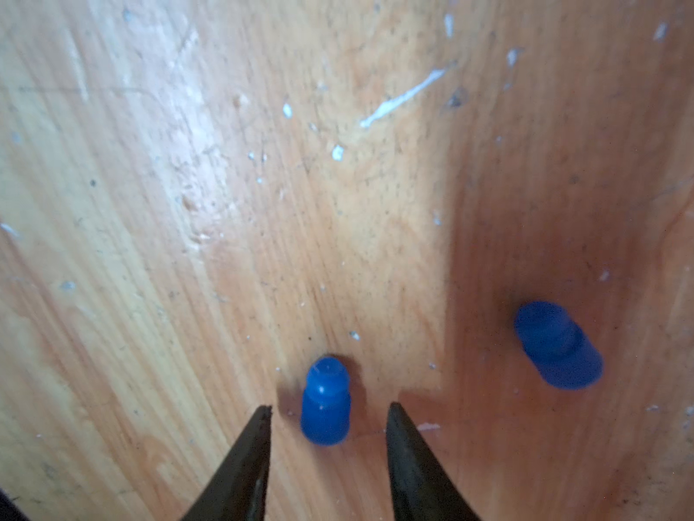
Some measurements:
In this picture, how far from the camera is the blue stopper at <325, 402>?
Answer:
8.8 cm.
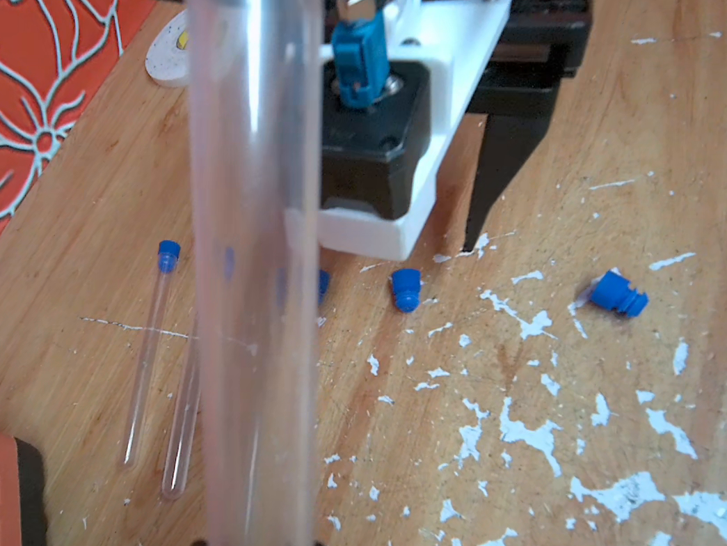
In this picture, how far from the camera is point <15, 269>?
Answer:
40.2 cm.
